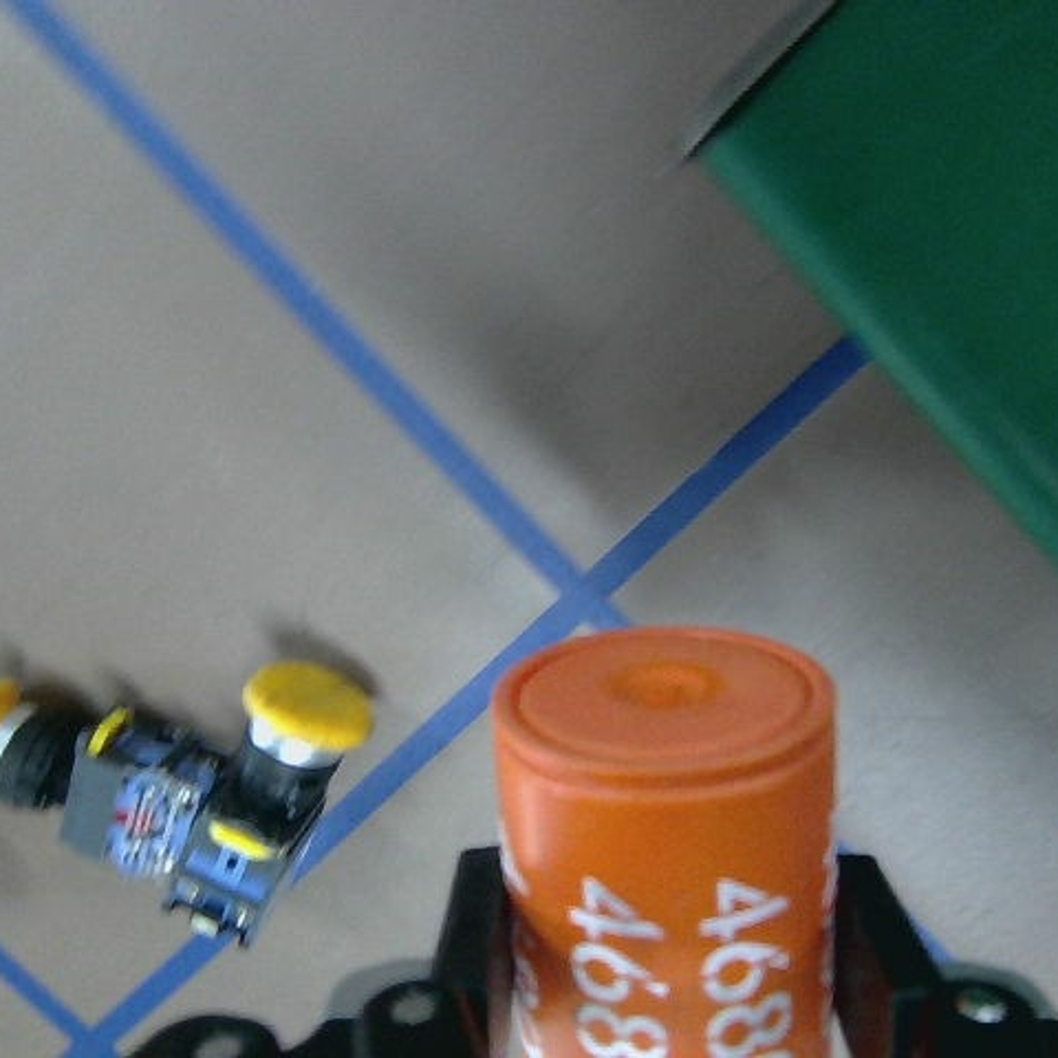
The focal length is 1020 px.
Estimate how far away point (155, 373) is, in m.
0.295
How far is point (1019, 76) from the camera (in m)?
0.195
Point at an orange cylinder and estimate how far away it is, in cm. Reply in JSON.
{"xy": [664, 754], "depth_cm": 12.0}
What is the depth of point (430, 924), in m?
0.332
